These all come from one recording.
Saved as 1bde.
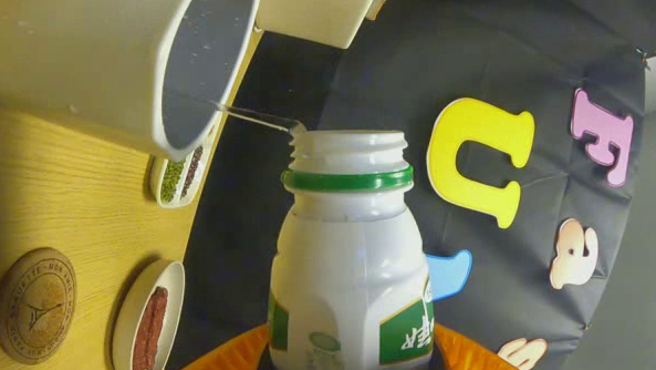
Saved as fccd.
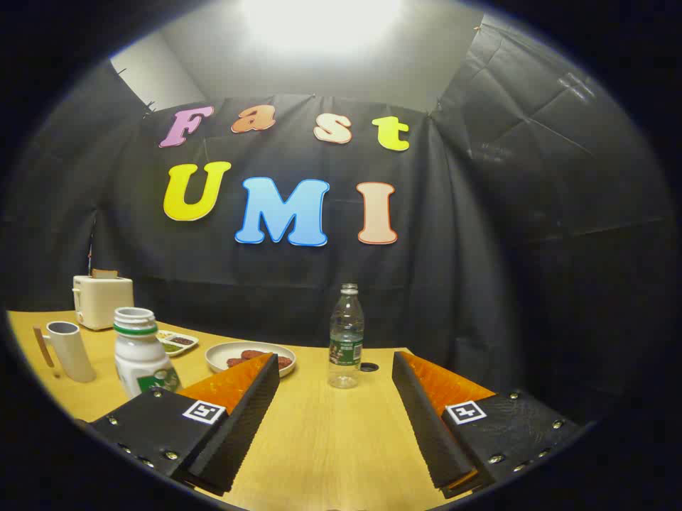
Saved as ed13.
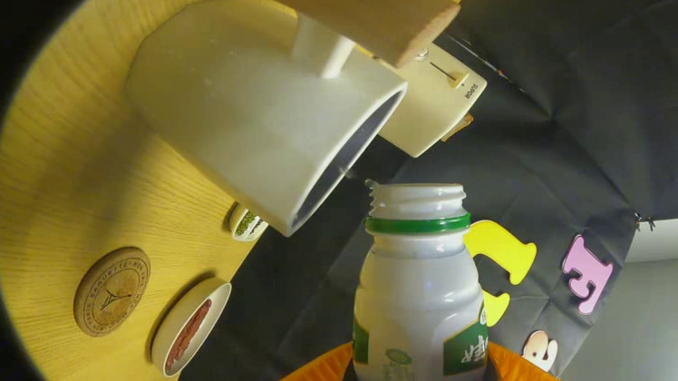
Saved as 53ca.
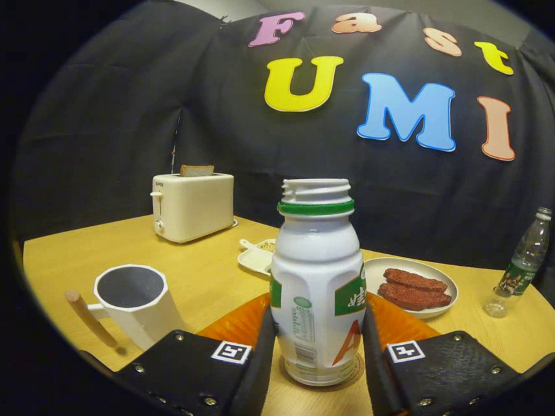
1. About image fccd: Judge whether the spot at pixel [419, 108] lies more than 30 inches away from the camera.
Yes
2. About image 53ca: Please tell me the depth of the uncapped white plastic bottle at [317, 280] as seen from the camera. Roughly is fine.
4 inches
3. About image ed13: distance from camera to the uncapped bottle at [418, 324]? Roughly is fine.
3 inches
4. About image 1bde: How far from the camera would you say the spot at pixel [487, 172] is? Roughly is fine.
36 inches
